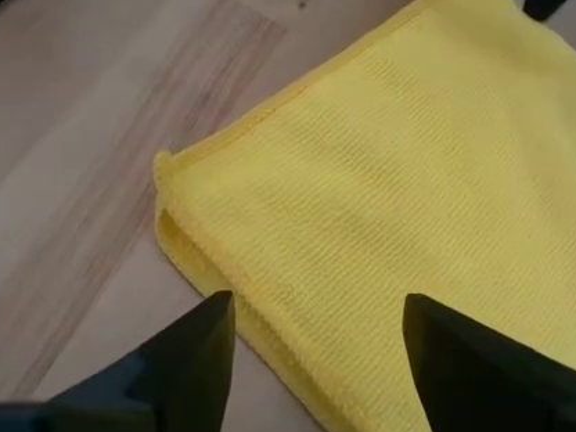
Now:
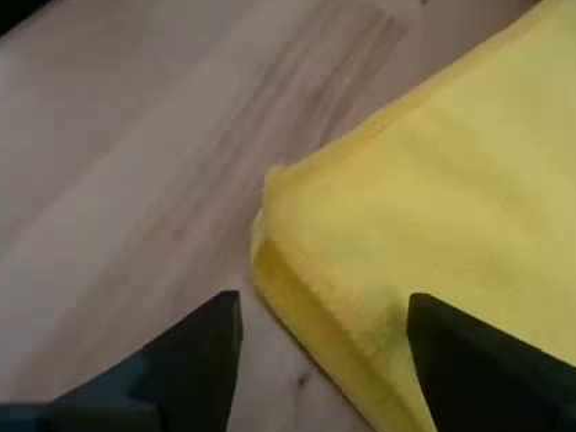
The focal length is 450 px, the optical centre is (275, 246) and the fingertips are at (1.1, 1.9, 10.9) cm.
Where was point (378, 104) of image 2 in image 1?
[261, 99]
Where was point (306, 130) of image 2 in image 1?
[196, 126]
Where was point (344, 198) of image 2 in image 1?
[229, 178]
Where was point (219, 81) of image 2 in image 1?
[120, 88]
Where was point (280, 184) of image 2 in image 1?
[169, 168]
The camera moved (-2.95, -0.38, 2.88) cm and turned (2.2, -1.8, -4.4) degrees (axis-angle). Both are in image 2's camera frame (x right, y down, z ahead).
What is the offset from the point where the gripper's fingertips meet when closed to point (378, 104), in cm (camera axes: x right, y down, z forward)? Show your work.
Match in image 1: (261, 99)
Lens distortion: small
Without the rotation = (261, 99) rotated by (-2.2, 1.8, 4.4) degrees = (286, 118)
Disparity in x = 286 - 378 = -92 px
Pixels from centre = 286 - 275 = 11 px
Depth = (focal length · move right - pixels from centre · move ahead) / disparity = (450 · (-2.95) - 11 · 2.88) / (-92) = (-1327.5 - 31.68) / (-92) = -1359.18 / (-92) = 14.8 cm
Right of the camera = (x - centre x) · depth / focal length = (378 - 275) · 14.8 / 450 = 3.4 cm
Down from the camera = (y - centre y) · depth / focal length = (104 - 246) · 14.8 / 450 = -4.7 cm
Offset = (right, down, depth) - fingertips = (3.4, -4.7, 14.8) - (1.1, 1.9, 10.9) = (2.3, -6.6, 3.9) cm
Would the fingertips close on that exact spot? no
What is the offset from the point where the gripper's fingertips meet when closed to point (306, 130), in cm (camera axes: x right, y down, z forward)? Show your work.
Match in image 1: (196, 126)
Lens distortion: small
Without the rotation = (196, 126) rotated by (-2.2, 1.8, 4.4) degrees = (220, 140)
Disparity in x = 220 - 306 = -86 px
Pixels from centre = 220 - 275 = -55 px
Depth = (focal length · move right - pixels from centre · move ahead) / disparity = (450 · (-2.95) - (-55) · 2.88) / (-86) = (-1327.5 - (-158.4)) / (-86) = -1169.1 / (-86) = 13.6 cm
Right of the camera = (x - centre x) · depth / focal length = (306 - 275) · 13.6 / 450 = 0.9 cm
Down from the camera = (y - centre y) · depth / focal length = (130 - 246) · 13.6 / 450 = -3.5 cm
Offset = (right, down, depth) - fingertips = (0.9, -3.5, 13.6) - (1.1, 1.9, 10.9) = (-0.2, -5.4, 2.7) cm
Would the fingertips close on that exact spot? no
